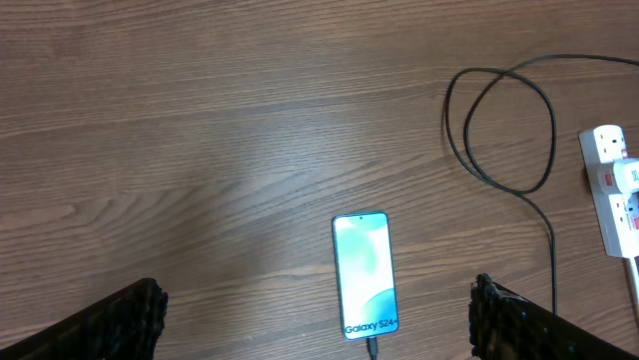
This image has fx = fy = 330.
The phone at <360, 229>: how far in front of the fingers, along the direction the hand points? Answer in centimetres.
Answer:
Close to 28.2 centimetres.
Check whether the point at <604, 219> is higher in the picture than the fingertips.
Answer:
Yes.
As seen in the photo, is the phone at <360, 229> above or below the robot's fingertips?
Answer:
In the photo, the phone at <360, 229> is above the robot's fingertips.
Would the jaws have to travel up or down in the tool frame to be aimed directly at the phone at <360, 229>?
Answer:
Move the gripper down.
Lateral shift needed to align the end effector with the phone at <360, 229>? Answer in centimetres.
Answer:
It comes to 5.2 centimetres right.
